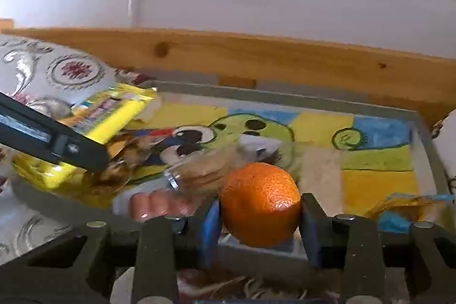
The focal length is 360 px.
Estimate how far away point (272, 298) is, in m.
0.199
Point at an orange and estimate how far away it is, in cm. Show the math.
Pixel: (260, 200)
Endpoints: (259, 162), (259, 246)
Apparent span = 246 - 162 = 84 px
Physical span ≈ 3.3 cm
Distance = focal length · physical span / apparent span = 360 · 3.3 / 84 = 14.1 cm
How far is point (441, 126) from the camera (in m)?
0.331
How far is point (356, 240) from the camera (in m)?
0.084
